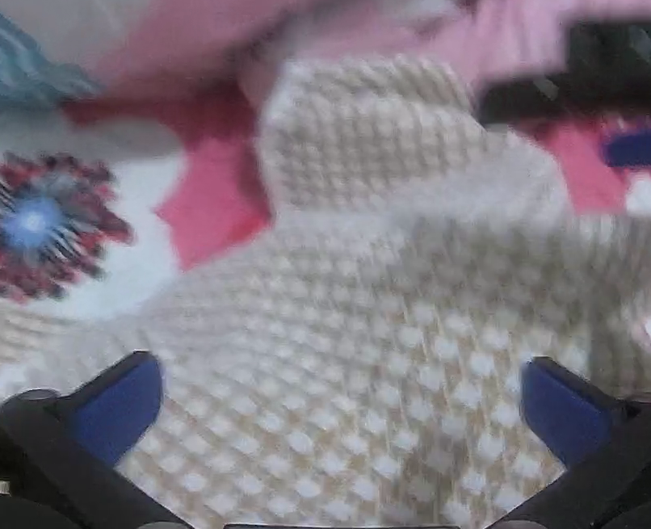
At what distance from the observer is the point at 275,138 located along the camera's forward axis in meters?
0.400

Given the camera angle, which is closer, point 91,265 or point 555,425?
point 555,425

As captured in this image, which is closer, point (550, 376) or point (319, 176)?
point (550, 376)

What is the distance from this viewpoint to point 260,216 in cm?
43.4

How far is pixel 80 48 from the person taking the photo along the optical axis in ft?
1.099

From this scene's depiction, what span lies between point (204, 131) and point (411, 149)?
0.590ft

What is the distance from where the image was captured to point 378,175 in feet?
1.219

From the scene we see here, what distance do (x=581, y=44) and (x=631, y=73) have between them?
0.019 meters

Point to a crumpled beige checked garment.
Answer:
(380,287)

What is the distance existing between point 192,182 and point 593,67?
1.073ft

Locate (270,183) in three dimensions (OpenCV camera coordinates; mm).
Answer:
(-37, -55, 413)

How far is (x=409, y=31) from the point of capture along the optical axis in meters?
0.437

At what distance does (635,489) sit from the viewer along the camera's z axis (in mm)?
72

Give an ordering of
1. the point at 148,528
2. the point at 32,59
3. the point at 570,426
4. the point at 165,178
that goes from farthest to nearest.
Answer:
1. the point at 165,178
2. the point at 32,59
3. the point at 570,426
4. the point at 148,528

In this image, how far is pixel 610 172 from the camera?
0.529 m

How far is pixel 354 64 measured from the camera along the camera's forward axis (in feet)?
1.331

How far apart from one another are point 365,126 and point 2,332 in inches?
10.18

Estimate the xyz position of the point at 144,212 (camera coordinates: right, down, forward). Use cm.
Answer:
(-12.8, -3.6, 41.8)
